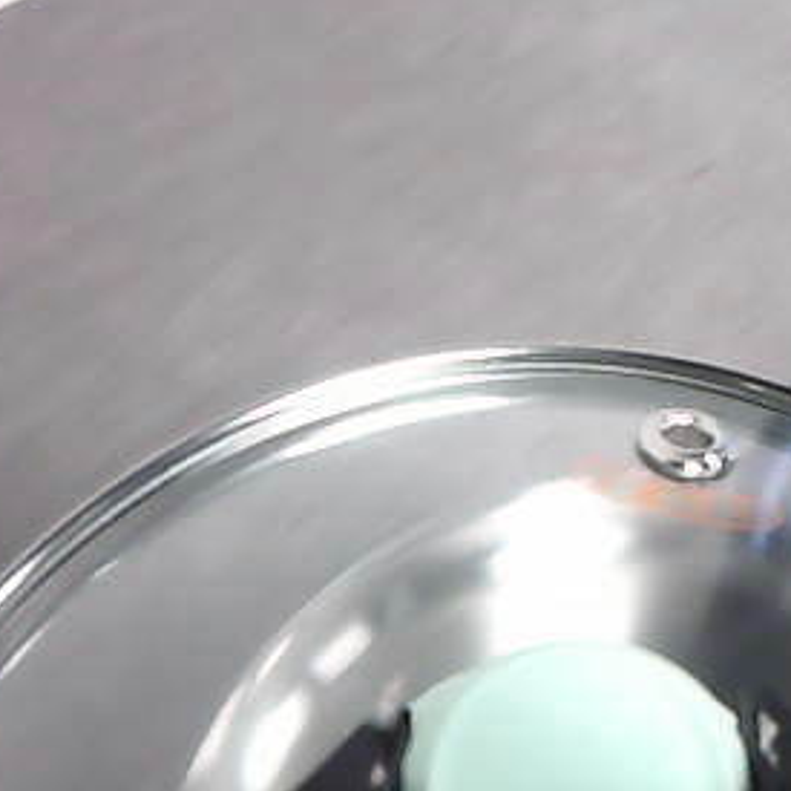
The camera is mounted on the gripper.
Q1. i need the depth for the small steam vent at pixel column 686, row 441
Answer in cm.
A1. I'd estimate 18cm.

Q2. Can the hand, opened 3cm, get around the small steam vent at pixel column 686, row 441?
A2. Yes

